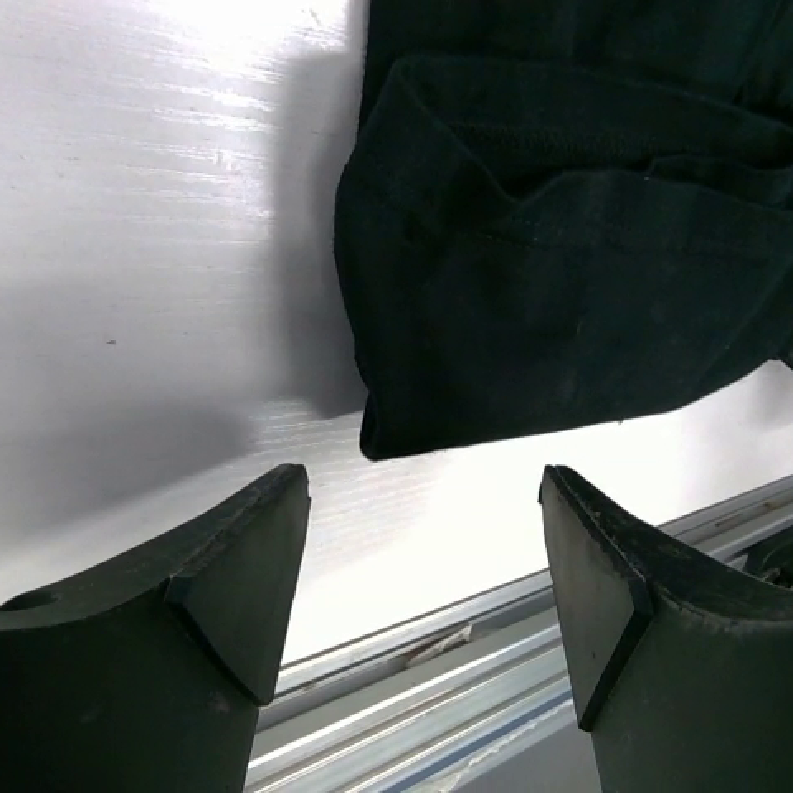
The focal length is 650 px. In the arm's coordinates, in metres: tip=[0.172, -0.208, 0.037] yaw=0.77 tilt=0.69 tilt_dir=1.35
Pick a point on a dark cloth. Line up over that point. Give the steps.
Dark cloth: pixel (603, 199)
Spot straight below the gripper: (398, 452)
Offset right in the image ≈ 0.054 m
Offset up in the image ≈ 0.055 m
Image right, in the arm's axes = (cos(yaw), sin(yaw)) = (cos(0.77), sin(0.77)) = (0.718, 0.696)
Image up, in the arm's axes = (-sin(yaw), cos(yaw)) = (-0.696, 0.718)
Move = offset right × image right + offset up × image up = 0.054 × (0.718, 0.696) + 0.055 × (-0.696, 0.718) = (0.000, 0.077) m
Target = tip + move = (0.172, -0.208) + (0.000, 0.077) = (0.172, -0.131) m
Distance to move = √(0.000² + 0.077²) = 0.077 m
Lined up already (within 0.02 m)? 0.077 ≥ 0.02, so no
